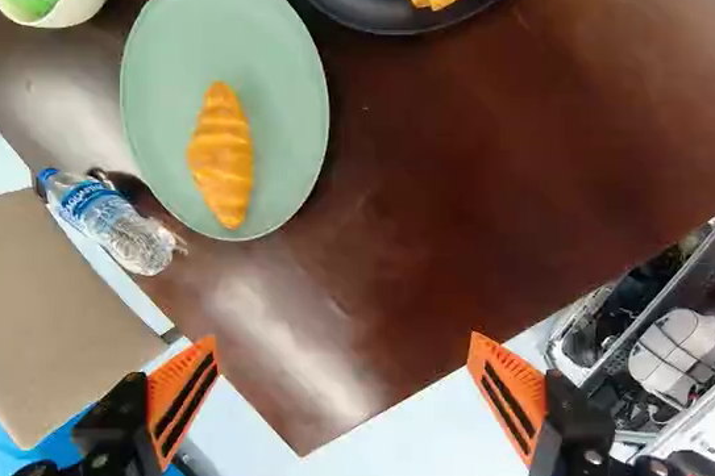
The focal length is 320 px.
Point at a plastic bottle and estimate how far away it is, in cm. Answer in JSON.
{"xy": [108, 217], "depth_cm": 38.2}
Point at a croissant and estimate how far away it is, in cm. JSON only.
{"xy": [221, 155], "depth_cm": 31.1}
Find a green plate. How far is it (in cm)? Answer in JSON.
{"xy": [289, 88], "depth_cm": 30.6}
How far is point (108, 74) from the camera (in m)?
0.376
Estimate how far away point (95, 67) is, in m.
0.379
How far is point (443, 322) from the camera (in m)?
0.335
